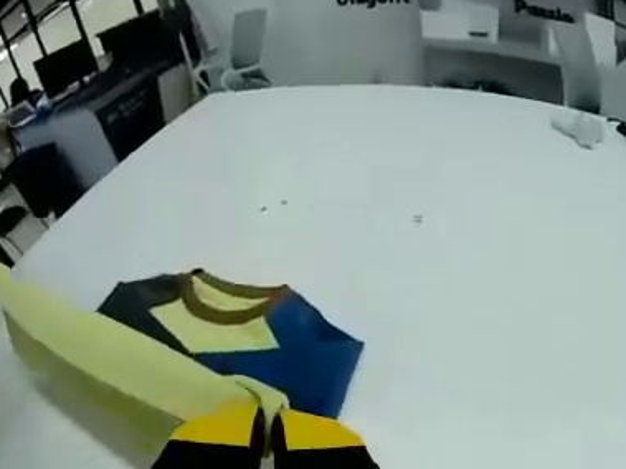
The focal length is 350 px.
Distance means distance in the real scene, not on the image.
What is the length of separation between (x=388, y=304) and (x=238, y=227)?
0.818ft

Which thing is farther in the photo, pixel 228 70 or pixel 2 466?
pixel 228 70

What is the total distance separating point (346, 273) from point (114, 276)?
0.334 meters

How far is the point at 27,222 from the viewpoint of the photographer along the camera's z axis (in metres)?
2.357

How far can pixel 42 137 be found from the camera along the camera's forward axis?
192.9cm

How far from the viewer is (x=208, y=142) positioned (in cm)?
75.7

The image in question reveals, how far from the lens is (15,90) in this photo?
2.190 metres

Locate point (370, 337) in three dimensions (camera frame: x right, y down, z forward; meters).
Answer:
(0.061, 0.103, 0.341)

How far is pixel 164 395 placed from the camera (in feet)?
0.430

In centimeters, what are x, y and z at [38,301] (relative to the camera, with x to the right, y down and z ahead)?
(-21.5, 5.3, 21.1)

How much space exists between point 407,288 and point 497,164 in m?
0.336

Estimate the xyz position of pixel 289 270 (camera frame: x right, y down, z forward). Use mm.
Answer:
(-28, 43, 425)

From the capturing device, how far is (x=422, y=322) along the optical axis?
345mm

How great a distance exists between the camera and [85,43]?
2.194 meters

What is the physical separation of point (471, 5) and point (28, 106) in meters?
3.385

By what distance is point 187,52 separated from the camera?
7.304 ft

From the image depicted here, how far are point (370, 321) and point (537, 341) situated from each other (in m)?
0.190

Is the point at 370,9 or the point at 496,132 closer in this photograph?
the point at 496,132

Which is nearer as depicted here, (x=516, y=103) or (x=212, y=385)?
(x=212, y=385)

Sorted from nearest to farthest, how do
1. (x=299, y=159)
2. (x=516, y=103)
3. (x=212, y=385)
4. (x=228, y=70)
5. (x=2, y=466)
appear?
(x=212, y=385)
(x=2, y=466)
(x=299, y=159)
(x=516, y=103)
(x=228, y=70)

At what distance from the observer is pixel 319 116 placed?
77.7 centimetres

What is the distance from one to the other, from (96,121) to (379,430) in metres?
2.219

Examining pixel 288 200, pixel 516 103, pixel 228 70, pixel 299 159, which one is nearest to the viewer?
pixel 288 200
